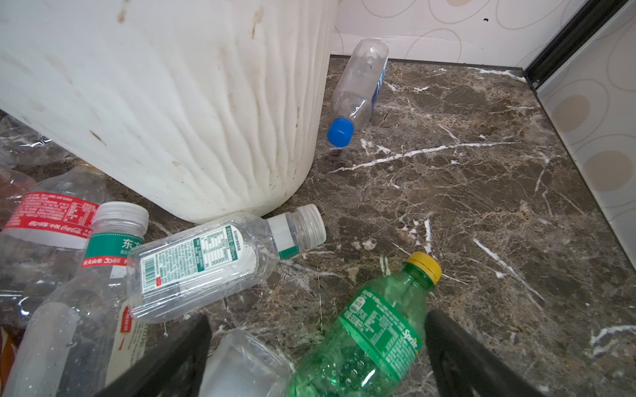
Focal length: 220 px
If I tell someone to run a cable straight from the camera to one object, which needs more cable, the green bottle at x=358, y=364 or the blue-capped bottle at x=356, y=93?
The blue-capped bottle
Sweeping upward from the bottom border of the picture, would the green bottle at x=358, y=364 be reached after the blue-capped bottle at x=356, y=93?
No
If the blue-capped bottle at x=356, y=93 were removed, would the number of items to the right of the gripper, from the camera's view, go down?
Yes
